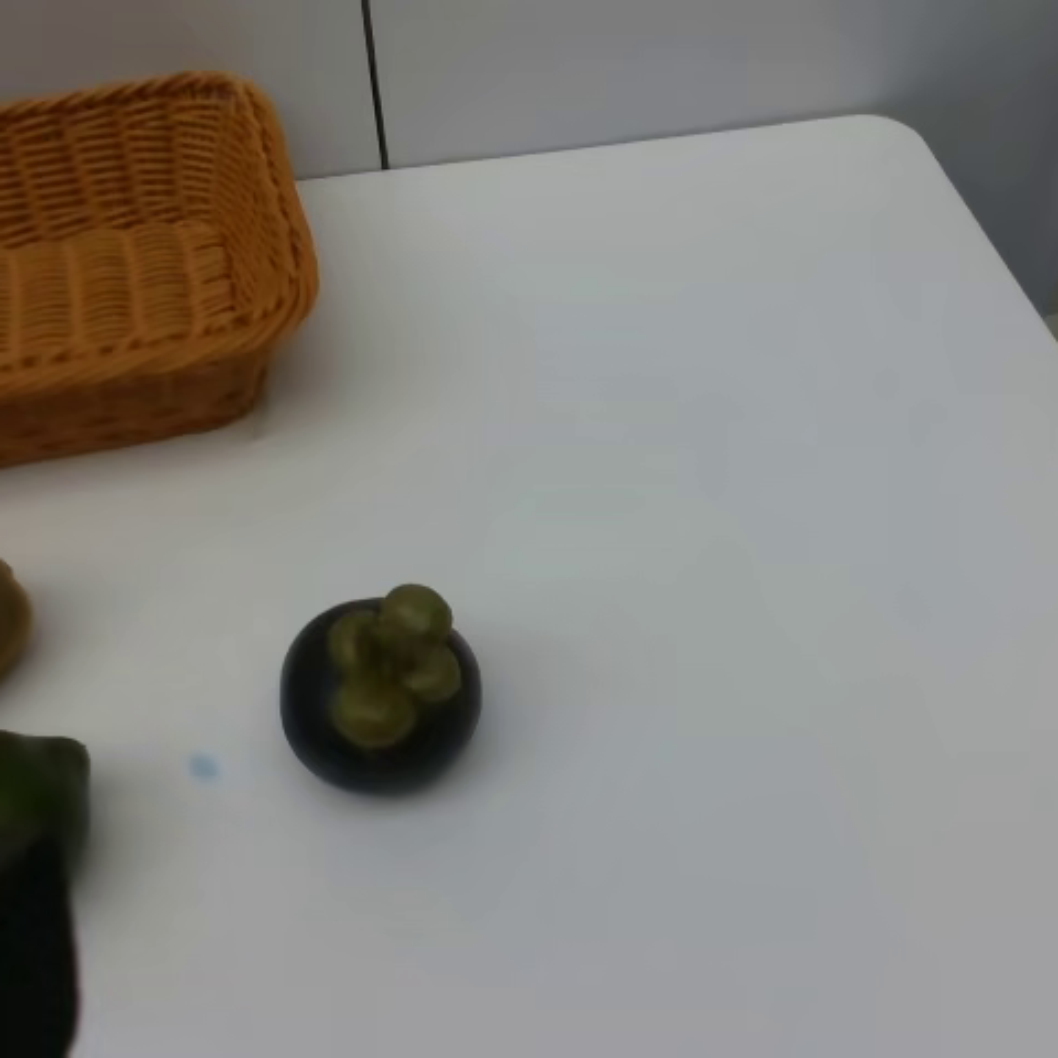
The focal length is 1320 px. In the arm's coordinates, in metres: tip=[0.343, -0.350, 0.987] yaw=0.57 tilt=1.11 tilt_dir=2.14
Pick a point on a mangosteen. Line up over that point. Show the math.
Mangosteen: pixel (384, 691)
Spot straight below the gripper: below the image
Gap right in the image ≈ -0.049 m
Gap up in the image ≈ 0.169 m
Image right, in the arm's axes = (cos(yaw), sin(yaw)) = (cos(0.57), sin(0.57)) = (0.842, 0.540)
Image up, in the arm's axes = (-sin(yaw), cos(yaw)) = (-0.540, 0.842)
Move = gap right × image right + gap up × image up = -0.049 × (0.842, 0.540) + 0.169 × (-0.540, 0.842) = (-0.133, 0.116) m
Goal = tip + move = (0.343, -0.350) + (-0.133, 0.116) = (0.210, -0.234) m
Length of the move = √((-0.133)² + 0.116²) = 0.176 m
Lined up before the move (within 0.02 m)? 0.176 ≥ 0.02, so no
